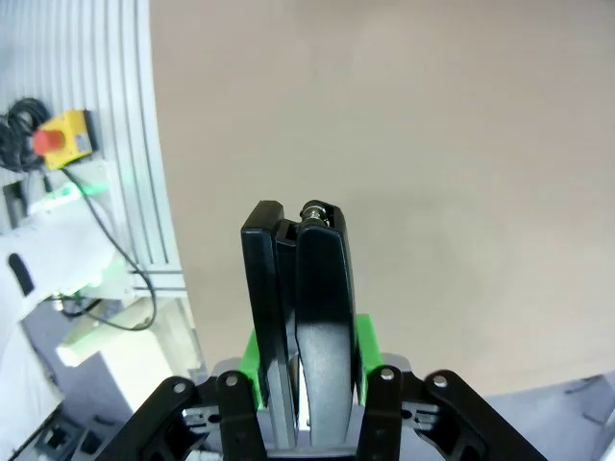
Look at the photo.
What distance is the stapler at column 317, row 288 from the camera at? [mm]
105 mm
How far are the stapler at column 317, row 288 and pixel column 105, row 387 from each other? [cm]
216 cm
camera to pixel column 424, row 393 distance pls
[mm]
97 mm
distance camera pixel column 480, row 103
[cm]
27 cm
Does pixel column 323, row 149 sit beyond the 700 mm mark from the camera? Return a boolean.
False
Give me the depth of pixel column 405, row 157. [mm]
295 mm
